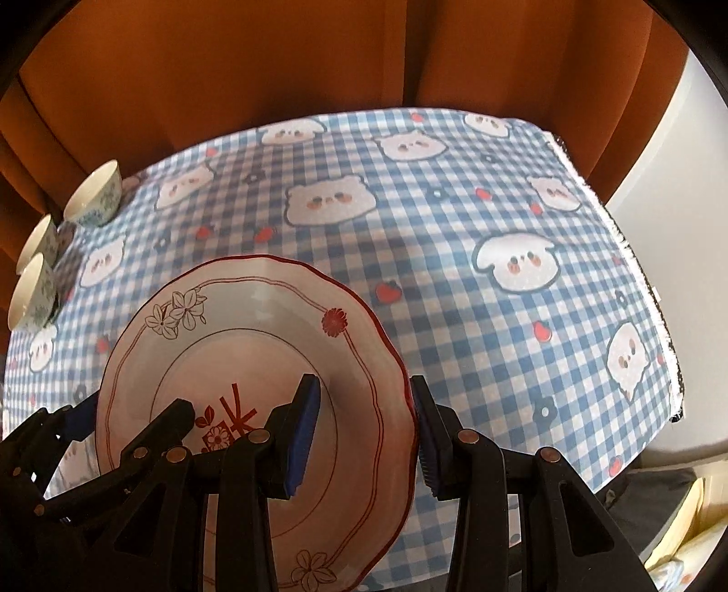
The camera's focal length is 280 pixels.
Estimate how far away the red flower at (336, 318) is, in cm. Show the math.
Physical size ~ 1.2 cm
Endpoints: (324, 331), (344, 311)
Apparent size = sqrt((344 - 324)**2 + (331 - 311)**2) = 28 px
Depth = focal length * physical size / apparent size = 280 * 1.2 / 28 = 12.0 cm
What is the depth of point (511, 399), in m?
0.204
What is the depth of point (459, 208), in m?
0.292
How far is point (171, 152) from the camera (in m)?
0.350
